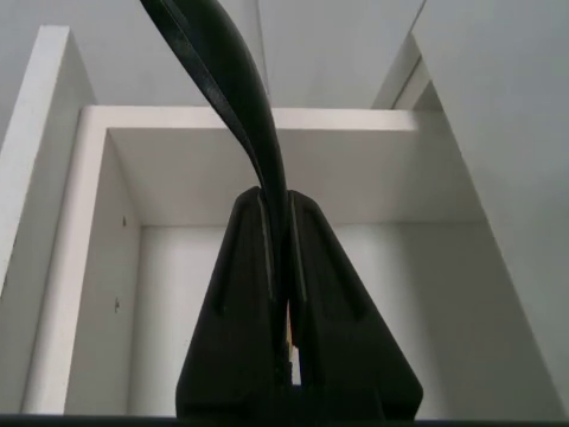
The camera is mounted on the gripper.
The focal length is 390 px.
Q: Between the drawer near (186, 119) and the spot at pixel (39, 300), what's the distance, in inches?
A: 5.5 in
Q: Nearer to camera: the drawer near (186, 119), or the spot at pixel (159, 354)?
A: the drawer near (186, 119)
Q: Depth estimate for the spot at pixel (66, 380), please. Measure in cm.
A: 17.1 cm
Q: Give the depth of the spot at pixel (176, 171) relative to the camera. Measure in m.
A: 0.287 m
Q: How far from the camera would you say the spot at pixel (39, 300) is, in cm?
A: 17.9 cm
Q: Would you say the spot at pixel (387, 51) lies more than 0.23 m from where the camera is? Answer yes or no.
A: yes
